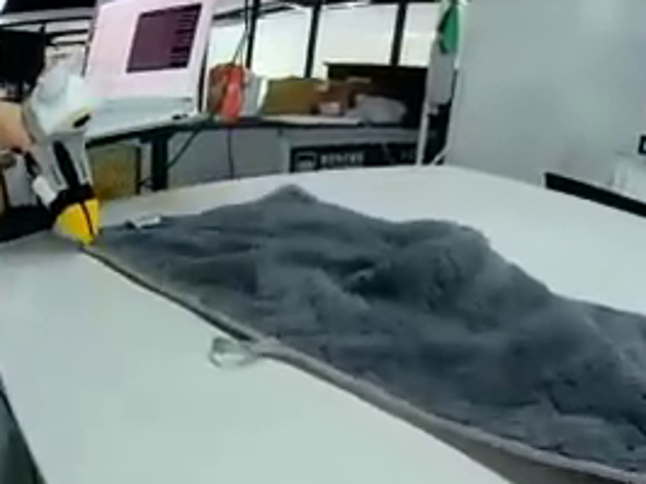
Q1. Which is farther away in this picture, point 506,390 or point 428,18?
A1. point 428,18

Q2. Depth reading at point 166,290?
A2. 16.9 inches

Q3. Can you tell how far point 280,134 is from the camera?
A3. 95.6 inches

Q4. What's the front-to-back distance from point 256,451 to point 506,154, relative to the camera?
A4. 100.6 inches

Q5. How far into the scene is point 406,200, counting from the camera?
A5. 33.3 inches

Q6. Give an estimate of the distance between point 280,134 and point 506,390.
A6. 88.9 inches

